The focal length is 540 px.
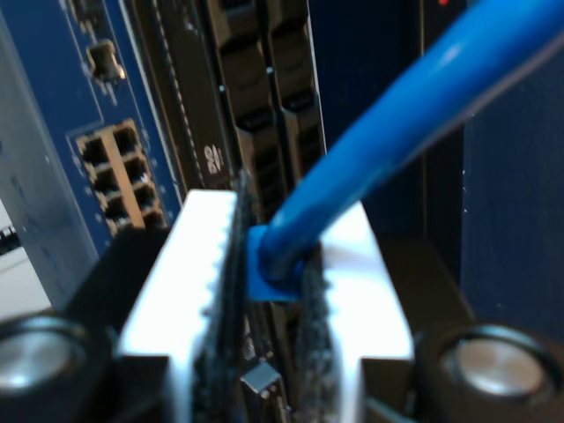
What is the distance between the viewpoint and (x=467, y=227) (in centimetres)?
41.3

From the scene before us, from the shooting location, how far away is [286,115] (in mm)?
230

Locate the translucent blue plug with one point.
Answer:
[269, 264]

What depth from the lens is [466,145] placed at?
0.39 m

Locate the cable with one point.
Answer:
(397, 124)

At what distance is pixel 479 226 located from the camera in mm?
404

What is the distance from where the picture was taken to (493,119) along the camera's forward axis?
362 millimetres

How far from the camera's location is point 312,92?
234 mm

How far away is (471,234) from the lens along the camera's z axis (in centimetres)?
41.3
